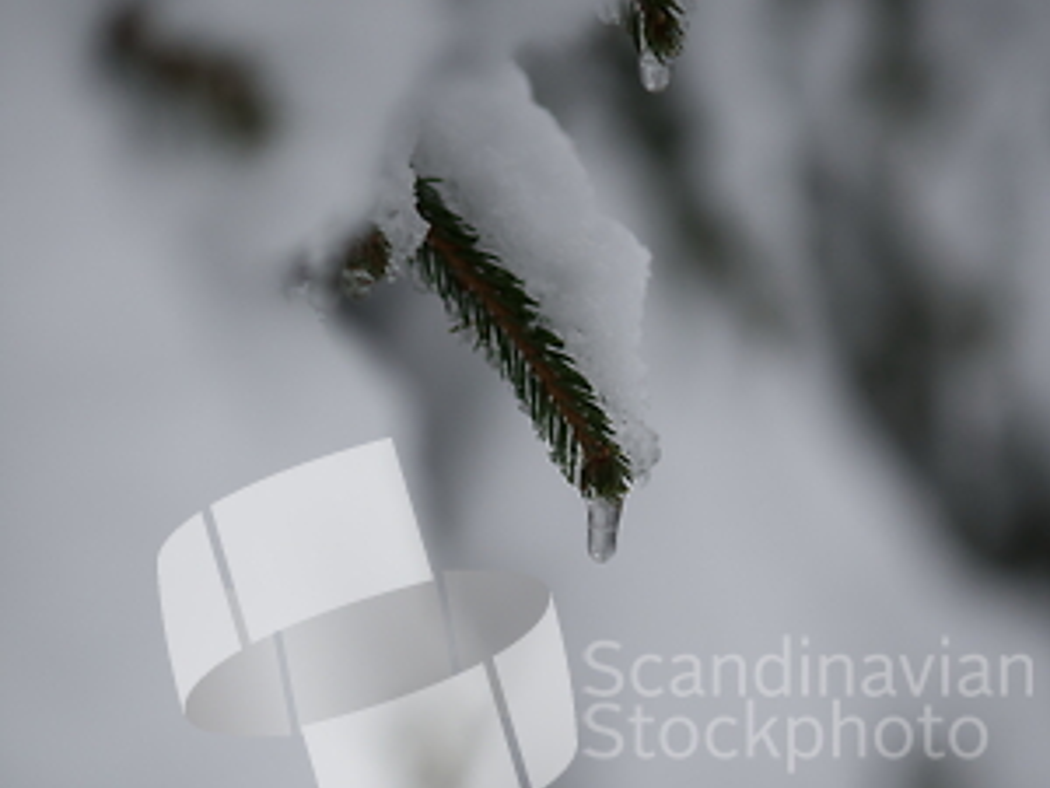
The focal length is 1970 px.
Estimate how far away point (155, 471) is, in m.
0.462
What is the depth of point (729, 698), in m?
0.468
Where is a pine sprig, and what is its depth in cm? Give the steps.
Position in the image: (519, 348)
Opposite edges: (418, 180), (621, 499)
Apparent size = sqrt((621 - 418)**2 + (499 - 180)**2) = 378 px
Physical size ~ 7.0 cm
Distance = focal length * physical size / apparent size = 1970 * 7.0 / 378 = 36.5 cm
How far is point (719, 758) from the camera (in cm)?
46.8
